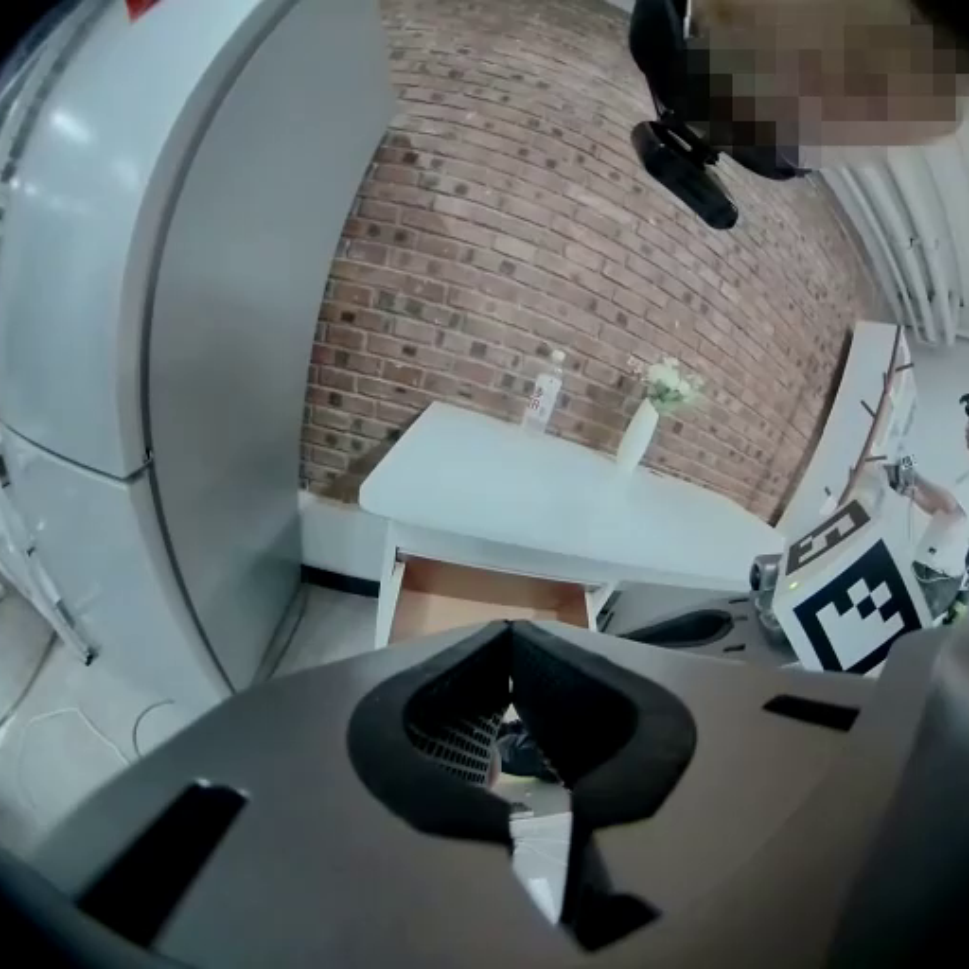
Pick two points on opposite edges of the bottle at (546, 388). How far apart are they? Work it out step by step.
True size ~ 20.6 cm
Edge pixels: (532, 429), (560, 351)
Size in the image = sqrt((560 - 532)**2 + (429 - 351)**2) = 83 px
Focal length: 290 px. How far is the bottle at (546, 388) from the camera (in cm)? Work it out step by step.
Depth = focal length * true size / size in the image = 290 * 20.6 / 83 = 72.0 cm
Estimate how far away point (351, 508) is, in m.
0.828
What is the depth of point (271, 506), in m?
0.582
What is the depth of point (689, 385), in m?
0.651
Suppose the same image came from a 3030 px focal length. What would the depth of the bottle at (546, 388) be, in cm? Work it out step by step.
Depth = focal length * true size / size in the image = 3030 * 20.6 / 83 = 752.0 cm
